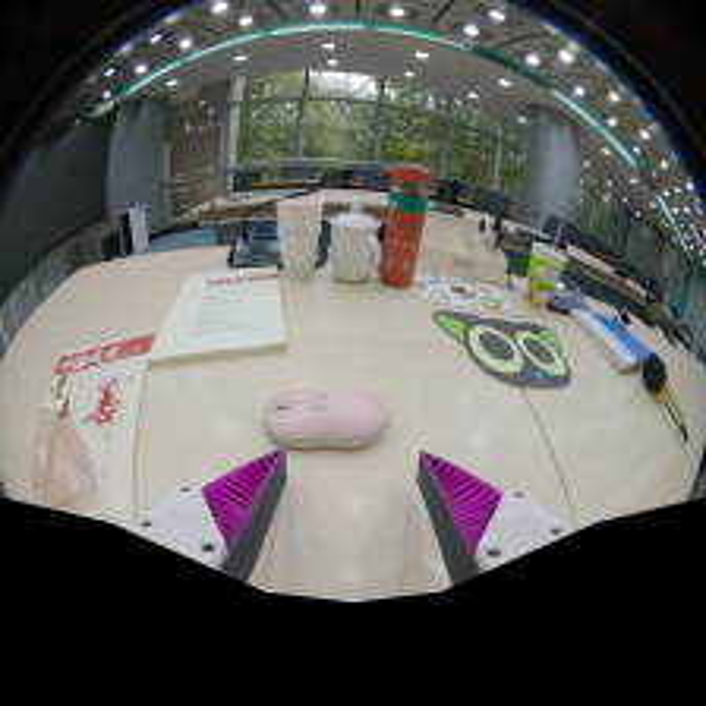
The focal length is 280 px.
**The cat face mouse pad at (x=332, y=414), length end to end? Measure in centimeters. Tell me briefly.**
Roughly 10.4 centimeters.

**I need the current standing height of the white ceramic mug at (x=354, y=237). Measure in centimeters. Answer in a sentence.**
It's 11.4 centimeters tall.

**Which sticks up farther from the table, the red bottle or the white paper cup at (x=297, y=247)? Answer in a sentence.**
The red bottle is taller.

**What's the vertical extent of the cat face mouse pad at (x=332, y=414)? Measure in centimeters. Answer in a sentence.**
It stands 3.0 centimeters high.

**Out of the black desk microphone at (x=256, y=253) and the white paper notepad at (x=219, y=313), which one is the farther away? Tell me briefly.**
The black desk microphone, by depth.

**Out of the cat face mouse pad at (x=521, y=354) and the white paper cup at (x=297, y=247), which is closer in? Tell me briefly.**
The cat face mouse pad.

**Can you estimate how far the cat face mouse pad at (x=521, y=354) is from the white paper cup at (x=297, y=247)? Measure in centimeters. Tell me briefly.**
Estimated: 38.9 centimeters.

